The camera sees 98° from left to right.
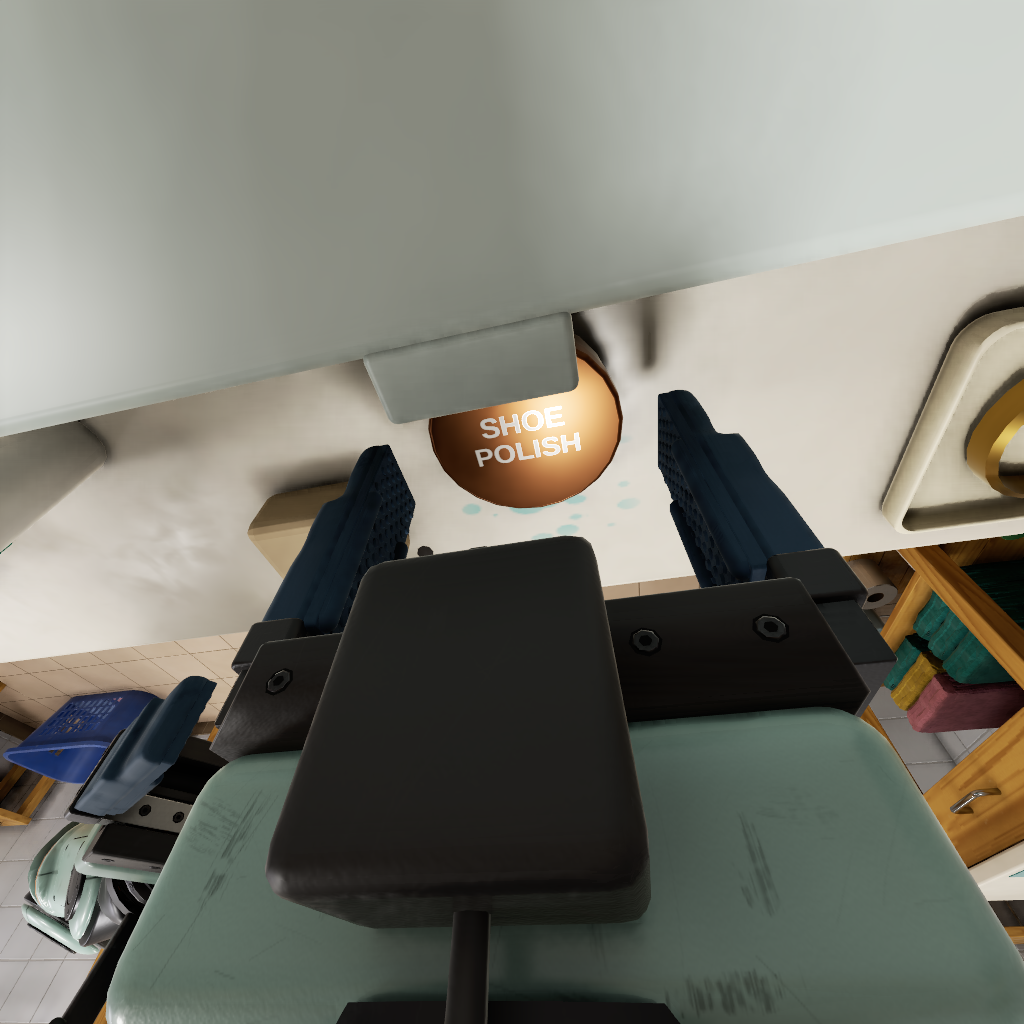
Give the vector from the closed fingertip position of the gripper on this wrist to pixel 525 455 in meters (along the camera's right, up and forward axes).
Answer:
(0.001, 0.001, 0.017)

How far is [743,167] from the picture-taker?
0.207 feet

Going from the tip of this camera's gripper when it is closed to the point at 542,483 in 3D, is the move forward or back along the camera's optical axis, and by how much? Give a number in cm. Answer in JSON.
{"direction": "forward", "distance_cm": 2.6}

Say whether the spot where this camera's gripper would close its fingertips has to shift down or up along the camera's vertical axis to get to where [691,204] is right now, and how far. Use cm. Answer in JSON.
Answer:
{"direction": "up", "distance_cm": 2.5}

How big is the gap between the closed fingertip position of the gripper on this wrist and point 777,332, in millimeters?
104

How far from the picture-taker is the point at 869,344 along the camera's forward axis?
0.166 m

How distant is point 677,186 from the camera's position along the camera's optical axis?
0.212 ft

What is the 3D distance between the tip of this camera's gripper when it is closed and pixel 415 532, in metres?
0.098

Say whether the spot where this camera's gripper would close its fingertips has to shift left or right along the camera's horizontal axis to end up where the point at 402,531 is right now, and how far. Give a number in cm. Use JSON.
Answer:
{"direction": "left", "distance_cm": 4.2}

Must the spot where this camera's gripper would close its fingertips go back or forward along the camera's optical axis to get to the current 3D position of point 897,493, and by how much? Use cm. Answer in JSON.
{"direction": "forward", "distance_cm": 4.5}

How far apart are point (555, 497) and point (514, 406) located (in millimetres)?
46

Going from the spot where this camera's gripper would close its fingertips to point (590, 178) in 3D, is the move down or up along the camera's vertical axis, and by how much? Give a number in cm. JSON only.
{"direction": "up", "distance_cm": 2.8}

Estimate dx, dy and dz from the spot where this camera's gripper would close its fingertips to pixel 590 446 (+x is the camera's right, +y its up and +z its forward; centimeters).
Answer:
(2.6, 0.5, 1.4)

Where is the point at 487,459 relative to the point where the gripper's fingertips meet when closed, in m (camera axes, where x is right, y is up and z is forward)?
(-0.014, 0.000, 0.018)

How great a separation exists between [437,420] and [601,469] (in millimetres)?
67

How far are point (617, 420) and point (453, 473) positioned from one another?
0.067 metres

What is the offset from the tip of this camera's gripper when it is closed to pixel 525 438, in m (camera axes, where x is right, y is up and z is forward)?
(0.000, 0.007, 0.012)

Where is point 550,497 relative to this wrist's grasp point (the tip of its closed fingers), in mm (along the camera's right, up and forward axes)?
(12, -15, 31)

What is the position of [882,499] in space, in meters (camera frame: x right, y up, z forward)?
(0.179, 0.006, 0.214)

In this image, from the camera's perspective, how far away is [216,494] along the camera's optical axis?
21.6 centimetres
